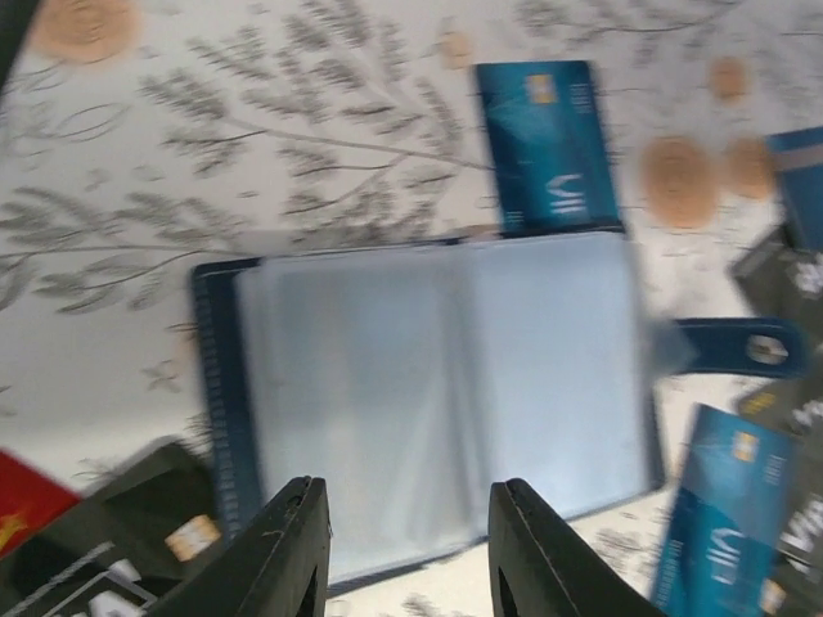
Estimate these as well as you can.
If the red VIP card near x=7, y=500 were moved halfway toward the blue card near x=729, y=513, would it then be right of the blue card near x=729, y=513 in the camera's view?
no
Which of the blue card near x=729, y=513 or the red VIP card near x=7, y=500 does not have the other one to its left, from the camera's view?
the red VIP card
